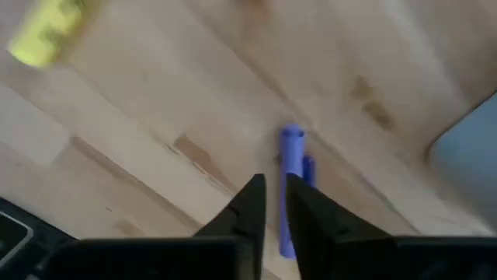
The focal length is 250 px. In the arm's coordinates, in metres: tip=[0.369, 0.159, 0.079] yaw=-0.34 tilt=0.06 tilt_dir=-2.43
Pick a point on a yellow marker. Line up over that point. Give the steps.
Yellow marker: at (54, 19)
Going straight down, the gripper lands at: (271, 119)
Error right in the image ≈ -0.126 m
Error up in the image ≈ 0.067 m
Image right, in the arm's axes = (cos(yaw), sin(yaw)) = (cos(-0.34), sin(-0.34)) = (0.943, -0.333)
Image up, in the arm's axes = (-sin(yaw), cos(yaw)) = (0.333, 0.943)
Move = error right × image right + error up × image up = -0.126 × (0.943, -0.333) + 0.067 × (0.333, 0.943) = (-0.097, 0.105) m
Target = tip + move = (0.369, 0.159) + (-0.097, 0.105) = (0.272, 0.264) m
Length of the move = √((-0.097)² + 0.105²) = 0.143 m
Lined up already (within 0.02 m)? 0.143 ≥ 0.02, so no
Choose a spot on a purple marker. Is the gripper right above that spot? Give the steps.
Purple marker: at (292, 139)
Going straight down, the gripper lands at: (271, 119)
Error right in the image ≈ 0.015 m
Error up in the image ≈ -0.010 m
Image right, in the arm's axes = (cos(yaw), sin(yaw)) = (cos(-0.34), sin(-0.34)) = (0.943, -0.333)
Image up, in the arm's axes = (-sin(yaw), cos(yaw)) = (0.333, 0.943)
Move = error right × image right + error up × image up = 0.015 × (0.943, -0.333) + (-0.010) × (0.333, 0.943) = (0.011, -0.014) m
Target = tip + move = (0.369, 0.159) + (0.011, -0.014) = (0.380, 0.145) m
Length of the move = √(0.011² + (-0.014)²) = 0.018 m
Lined up (within 0.02 m)? 0.018 < 0.02, so yes
